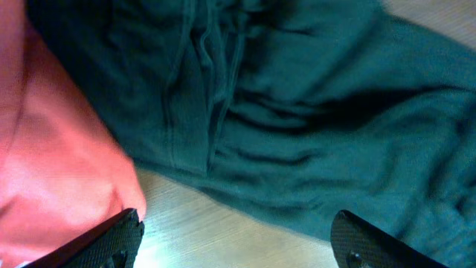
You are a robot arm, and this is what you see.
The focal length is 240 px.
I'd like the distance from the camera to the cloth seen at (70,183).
Roughly 18 centimetres.
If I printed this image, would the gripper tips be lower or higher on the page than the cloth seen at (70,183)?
In the image, the gripper tips appear lower than the cloth seen at (70,183).
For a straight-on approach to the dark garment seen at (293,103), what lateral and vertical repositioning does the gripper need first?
4 centimetres to the right and 2 centimetres up.
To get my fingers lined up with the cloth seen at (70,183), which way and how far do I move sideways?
Around 12 centimetres to the left.
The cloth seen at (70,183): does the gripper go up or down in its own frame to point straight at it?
It's down in the gripper's frame.
